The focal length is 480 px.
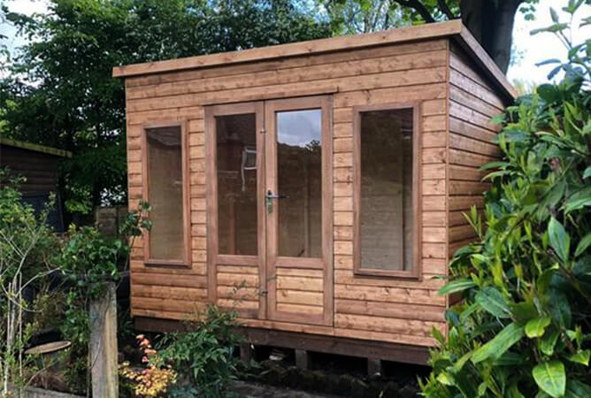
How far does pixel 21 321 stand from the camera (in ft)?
10.3

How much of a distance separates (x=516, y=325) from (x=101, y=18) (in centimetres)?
1046

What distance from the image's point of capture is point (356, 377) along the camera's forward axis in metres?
3.92

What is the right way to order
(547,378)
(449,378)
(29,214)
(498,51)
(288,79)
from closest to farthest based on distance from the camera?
(547,378)
(449,378)
(29,214)
(288,79)
(498,51)

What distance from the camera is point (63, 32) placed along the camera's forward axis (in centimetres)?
932

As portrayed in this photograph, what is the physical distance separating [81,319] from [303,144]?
6.95 ft

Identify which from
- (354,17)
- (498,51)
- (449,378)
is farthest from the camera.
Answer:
(354,17)

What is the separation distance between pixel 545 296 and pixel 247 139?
334 cm

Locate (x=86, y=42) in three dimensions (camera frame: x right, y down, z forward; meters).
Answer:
(-4.16, -3.12, 9.52)

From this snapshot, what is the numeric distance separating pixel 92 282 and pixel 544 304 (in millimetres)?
2322

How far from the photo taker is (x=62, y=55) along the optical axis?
378 inches

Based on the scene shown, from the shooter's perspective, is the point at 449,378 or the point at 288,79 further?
the point at 288,79

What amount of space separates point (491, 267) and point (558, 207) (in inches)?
8.4

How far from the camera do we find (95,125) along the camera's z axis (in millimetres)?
9969

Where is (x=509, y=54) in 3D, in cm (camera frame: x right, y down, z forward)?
(364, -246, 816)

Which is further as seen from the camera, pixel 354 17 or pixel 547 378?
pixel 354 17

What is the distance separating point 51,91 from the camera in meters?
9.64

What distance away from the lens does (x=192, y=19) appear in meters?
9.44

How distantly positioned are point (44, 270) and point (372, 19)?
512 inches

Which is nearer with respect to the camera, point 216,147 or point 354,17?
point 216,147

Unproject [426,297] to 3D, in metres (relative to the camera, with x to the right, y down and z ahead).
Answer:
(0.96, 0.72, 3.50)

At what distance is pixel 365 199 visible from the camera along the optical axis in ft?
12.5

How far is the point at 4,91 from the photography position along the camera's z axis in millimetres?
9914
